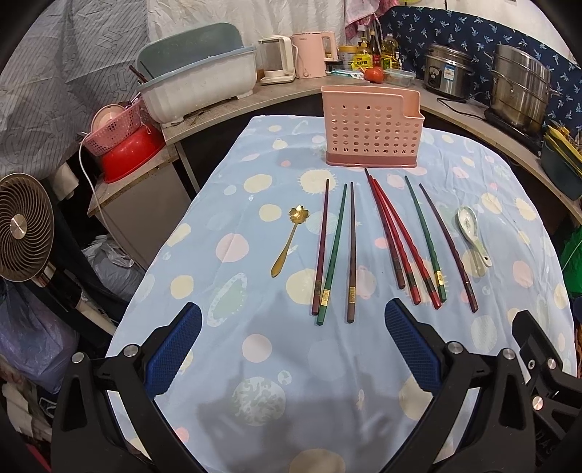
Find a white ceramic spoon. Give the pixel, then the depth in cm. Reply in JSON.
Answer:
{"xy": [473, 235], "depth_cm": 25.4}

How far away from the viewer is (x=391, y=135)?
1.130 ft

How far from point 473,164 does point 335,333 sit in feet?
1.589

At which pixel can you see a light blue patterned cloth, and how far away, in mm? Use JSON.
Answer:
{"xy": [276, 364], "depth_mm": 193}

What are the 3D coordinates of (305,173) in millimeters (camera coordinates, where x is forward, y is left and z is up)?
(399, -25, 116)

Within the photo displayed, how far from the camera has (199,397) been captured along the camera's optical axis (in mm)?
169

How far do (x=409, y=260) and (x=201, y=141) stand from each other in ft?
2.110

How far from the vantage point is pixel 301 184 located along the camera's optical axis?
0.378m

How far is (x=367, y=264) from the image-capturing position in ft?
0.856

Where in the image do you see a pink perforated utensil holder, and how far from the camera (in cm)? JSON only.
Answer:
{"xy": [371, 128], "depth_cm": 34.0}

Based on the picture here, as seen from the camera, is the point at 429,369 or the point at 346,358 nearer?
the point at 429,369

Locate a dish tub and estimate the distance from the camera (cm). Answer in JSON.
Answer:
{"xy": [198, 81], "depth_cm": 52.4}

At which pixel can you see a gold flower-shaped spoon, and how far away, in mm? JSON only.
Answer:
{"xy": [288, 239], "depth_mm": 301}

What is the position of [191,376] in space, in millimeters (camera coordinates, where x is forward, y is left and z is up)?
(183, 104, -147)

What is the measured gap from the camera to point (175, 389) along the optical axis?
172mm

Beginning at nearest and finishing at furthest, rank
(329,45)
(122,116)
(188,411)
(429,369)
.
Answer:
(429,369), (188,411), (122,116), (329,45)

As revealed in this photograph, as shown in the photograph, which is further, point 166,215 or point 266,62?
point 266,62

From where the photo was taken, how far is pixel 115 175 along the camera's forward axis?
581 mm

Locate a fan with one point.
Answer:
(22, 225)

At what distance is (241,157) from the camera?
46.0cm

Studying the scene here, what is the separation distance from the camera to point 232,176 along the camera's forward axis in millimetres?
418

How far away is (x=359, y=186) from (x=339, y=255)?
0.487 feet

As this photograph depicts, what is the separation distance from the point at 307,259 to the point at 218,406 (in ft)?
0.657
